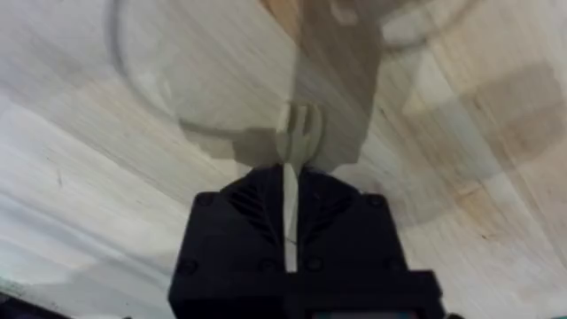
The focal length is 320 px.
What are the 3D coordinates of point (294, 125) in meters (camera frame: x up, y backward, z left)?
(0.017, -0.187, -0.004)

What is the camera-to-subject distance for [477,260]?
10.25 inches

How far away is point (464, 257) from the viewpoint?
0.259m

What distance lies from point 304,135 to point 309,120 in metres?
0.014

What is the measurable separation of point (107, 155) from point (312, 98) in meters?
0.129

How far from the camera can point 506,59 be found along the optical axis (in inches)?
6.00

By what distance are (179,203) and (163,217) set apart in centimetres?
2.2

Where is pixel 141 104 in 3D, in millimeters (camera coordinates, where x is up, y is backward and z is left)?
(27, -173, 78)

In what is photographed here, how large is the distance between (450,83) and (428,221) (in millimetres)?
111

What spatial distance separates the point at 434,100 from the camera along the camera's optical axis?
0.167 meters

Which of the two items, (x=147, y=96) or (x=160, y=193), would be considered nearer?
(x=147, y=96)

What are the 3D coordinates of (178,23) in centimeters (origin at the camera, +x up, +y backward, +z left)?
(5.9, -14.5, 4.9)

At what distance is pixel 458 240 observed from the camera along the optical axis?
0.244 meters

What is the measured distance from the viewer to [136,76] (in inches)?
6.41

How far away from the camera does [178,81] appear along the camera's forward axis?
0.164 metres

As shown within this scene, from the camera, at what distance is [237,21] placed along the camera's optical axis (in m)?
0.144

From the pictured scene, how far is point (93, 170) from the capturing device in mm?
206

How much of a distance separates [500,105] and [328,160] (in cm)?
9.6

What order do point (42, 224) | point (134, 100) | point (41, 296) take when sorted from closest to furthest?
point (134, 100) → point (42, 224) → point (41, 296)

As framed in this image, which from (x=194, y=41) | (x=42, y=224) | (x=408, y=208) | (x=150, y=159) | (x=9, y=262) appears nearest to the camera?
(x=194, y=41)

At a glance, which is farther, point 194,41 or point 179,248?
point 179,248

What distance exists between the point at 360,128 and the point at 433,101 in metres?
0.039

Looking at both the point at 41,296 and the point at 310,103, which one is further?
the point at 41,296
